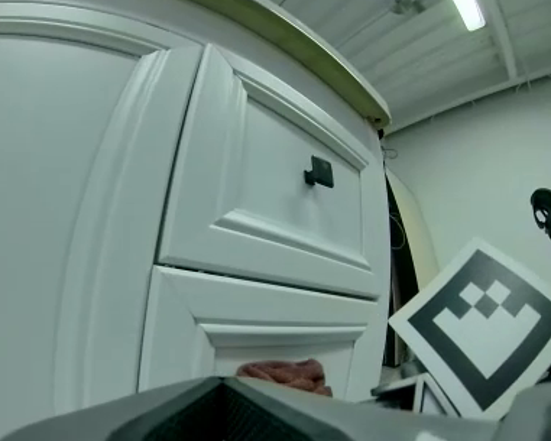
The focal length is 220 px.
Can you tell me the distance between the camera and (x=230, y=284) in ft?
0.477

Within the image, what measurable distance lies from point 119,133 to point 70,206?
61mm

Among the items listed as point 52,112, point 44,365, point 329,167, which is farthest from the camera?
point 329,167

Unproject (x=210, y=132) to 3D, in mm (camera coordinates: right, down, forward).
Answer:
(-49, -72, 168)

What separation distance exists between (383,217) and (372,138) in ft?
0.506

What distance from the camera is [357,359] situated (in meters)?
0.244

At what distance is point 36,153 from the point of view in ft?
0.283

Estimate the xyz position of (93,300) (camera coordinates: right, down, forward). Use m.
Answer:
(-0.100, 0.041, 0.087)

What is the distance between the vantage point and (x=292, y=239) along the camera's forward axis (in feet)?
0.650

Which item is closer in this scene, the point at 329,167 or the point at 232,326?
the point at 232,326

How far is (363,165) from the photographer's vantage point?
0.331m

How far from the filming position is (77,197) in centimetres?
9.8

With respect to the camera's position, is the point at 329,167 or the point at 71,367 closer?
the point at 71,367

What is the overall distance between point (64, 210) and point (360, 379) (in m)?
0.361

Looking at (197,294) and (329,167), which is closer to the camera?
(197,294)

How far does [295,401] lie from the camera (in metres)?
0.072

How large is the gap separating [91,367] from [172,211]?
110 mm

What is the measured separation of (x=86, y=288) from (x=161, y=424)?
88 millimetres

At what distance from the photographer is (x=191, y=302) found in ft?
0.402

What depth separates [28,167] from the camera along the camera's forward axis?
8.1cm

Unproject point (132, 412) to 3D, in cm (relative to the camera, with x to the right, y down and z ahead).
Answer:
(-4.7, 6.7, 4.6)

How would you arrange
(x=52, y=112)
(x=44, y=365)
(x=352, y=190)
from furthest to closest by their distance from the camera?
(x=352, y=190) > (x=52, y=112) > (x=44, y=365)

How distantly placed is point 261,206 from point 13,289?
0.186 metres
